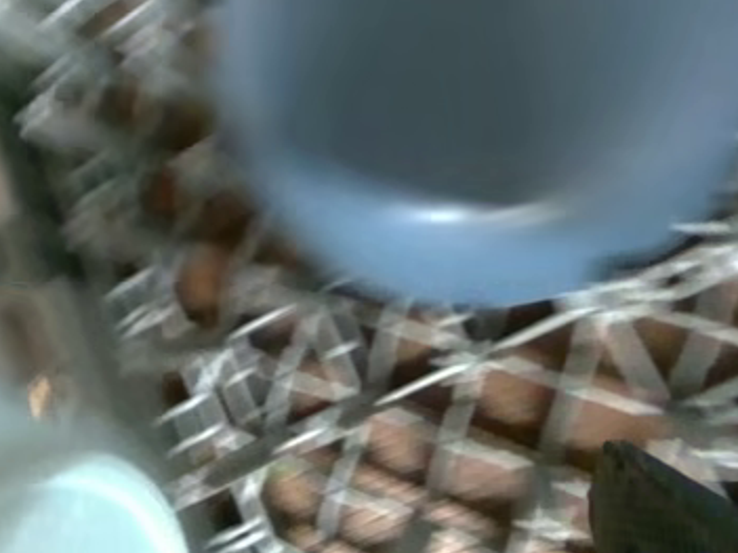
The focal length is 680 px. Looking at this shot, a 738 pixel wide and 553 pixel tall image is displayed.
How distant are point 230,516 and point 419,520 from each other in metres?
0.089

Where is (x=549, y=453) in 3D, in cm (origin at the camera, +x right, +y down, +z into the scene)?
(7.4, 7.3, 29.6)

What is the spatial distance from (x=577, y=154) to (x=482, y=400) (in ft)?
0.435

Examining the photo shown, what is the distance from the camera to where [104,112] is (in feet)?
1.141

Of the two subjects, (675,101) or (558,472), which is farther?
(558,472)

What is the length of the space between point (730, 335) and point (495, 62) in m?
0.149

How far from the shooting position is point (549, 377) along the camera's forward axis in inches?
11.54

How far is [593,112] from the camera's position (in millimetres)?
204

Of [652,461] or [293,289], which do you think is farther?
[293,289]

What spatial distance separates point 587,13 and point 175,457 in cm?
25.2

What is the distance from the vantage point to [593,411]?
0.954ft

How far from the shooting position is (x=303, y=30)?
8.70 inches

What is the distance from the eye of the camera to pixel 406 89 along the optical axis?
0.213m

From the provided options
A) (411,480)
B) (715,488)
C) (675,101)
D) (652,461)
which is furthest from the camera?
(411,480)

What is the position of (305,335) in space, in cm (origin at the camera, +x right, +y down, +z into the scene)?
(-2.9, 2.6, 31.0)

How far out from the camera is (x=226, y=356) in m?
0.317

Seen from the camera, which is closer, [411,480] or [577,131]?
[577,131]

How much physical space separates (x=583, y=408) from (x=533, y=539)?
0.058 meters

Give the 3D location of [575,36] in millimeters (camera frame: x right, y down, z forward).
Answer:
(60, -71, 206)

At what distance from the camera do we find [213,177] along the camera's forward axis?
331mm

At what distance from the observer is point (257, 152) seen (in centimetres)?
23.1

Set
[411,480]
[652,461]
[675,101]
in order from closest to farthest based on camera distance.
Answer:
[652,461] < [675,101] < [411,480]

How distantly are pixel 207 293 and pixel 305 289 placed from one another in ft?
0.178
